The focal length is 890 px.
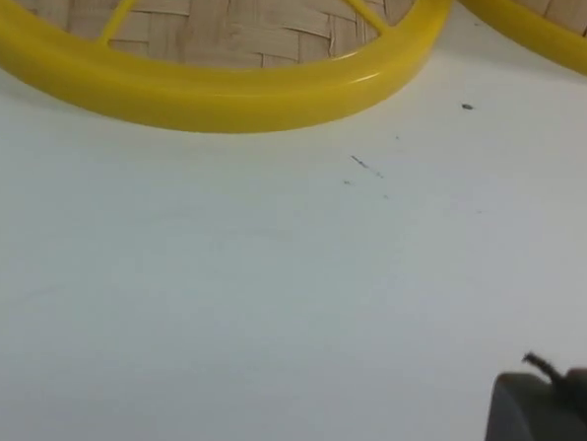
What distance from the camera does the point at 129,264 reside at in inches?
11.43

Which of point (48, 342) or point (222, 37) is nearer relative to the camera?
point (48, 342)

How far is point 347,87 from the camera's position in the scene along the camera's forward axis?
0.362m

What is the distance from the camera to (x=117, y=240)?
0.975 feet

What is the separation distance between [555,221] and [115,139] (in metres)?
0.170

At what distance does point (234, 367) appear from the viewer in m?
0.269

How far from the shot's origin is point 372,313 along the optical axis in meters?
0.297

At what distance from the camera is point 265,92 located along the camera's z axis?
345mm

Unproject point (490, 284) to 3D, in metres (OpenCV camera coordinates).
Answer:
(0.068, 0.022, 0.318)

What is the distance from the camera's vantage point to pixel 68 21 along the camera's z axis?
0.349 m

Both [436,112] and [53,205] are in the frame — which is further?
[436,112]

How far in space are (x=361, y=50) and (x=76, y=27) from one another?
11.8 cm

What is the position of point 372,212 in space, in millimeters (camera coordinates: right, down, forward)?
(29, -3, 333)

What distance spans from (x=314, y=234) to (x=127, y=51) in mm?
104

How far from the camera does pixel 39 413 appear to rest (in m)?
0.244

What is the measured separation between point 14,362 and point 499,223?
7.32 inches

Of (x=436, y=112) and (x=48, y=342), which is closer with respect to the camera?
(x=48, y=342)

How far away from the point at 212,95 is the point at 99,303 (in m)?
0.102

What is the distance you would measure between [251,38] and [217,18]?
0.017m

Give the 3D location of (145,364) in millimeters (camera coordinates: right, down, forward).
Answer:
(-44, 43, 263)

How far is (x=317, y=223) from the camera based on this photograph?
0.323 metres
